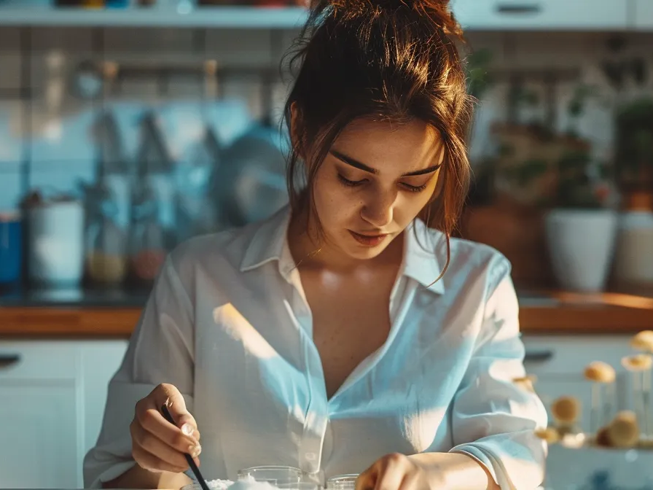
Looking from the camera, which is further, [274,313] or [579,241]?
[579,241]

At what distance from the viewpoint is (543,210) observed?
288cm

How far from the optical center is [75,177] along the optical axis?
115 inches

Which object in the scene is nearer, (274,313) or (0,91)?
(274,313)

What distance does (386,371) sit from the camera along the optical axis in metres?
1.41

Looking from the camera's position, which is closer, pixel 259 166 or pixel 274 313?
pixel 274 313

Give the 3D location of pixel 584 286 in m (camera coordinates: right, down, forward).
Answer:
(0.61, 0.10, 2.66)

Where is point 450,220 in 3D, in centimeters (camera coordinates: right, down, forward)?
(15, -3, 139)

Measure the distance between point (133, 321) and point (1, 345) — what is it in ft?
0.91

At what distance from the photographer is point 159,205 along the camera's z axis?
9.46 feet

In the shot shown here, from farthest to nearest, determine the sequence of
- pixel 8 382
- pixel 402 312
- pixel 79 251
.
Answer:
pixel 79 251, pixel 8 382, pixel 402 312

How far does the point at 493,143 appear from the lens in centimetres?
292

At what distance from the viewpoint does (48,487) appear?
2.32m

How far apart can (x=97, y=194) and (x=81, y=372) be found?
66cm

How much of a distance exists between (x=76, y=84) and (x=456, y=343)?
1.75 metres

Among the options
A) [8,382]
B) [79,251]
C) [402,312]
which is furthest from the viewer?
[79,251]

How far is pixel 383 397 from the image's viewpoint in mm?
1389

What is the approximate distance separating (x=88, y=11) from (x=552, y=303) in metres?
1.25

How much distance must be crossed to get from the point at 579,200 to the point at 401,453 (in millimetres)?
1535

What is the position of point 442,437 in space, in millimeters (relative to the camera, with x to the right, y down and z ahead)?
(144, 239, 1393)

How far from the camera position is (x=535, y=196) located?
2.92 m

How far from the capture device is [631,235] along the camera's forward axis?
2.80 metres

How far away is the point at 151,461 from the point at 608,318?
137 centimetres
